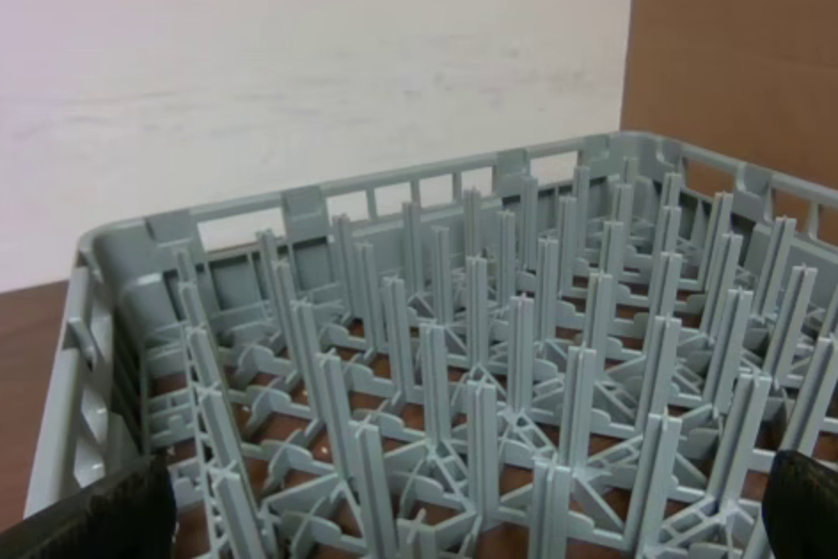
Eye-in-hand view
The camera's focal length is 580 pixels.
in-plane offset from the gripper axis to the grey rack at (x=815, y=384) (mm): 178 right, 96 down
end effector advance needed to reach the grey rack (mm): 182
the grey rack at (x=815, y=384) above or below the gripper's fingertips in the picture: above
